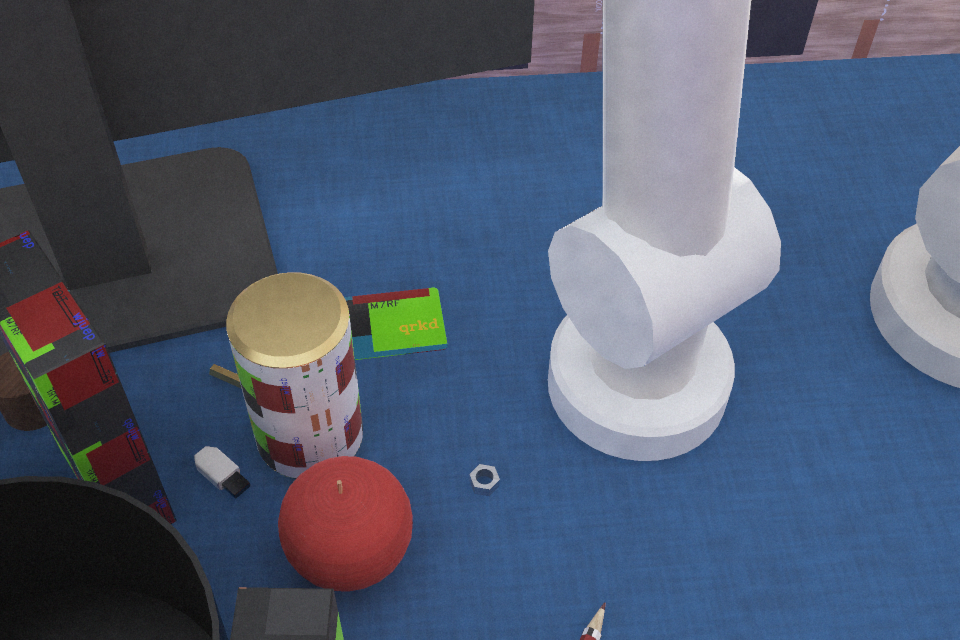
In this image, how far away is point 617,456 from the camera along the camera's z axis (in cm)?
69.1

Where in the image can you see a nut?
(484, 487)

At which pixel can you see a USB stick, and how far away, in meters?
(221, 471), 0.675 meters

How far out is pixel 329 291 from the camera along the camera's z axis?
2.025ft

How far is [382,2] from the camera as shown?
69.3cm

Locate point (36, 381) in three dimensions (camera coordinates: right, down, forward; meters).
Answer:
(-0.204, 0.028, 0.518)

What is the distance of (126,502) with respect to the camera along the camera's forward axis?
544 millimetres

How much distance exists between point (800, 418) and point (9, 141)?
50.9 centimetres

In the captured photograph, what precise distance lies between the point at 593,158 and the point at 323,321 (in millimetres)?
334

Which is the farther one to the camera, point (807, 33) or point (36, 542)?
point (807, 33)

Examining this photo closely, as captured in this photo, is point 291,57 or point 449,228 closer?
point 291,57

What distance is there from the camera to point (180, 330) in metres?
0.74

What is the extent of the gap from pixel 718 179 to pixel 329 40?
0.904 ft

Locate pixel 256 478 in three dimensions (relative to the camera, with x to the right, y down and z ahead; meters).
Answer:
(-0.135, 0.096, 0.683)

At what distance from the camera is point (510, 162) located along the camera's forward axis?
0.86 m

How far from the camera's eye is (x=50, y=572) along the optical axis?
2.019ft

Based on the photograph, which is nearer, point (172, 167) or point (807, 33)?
point (172, 167)

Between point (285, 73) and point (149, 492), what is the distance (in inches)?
10.72

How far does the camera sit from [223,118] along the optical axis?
0.72m
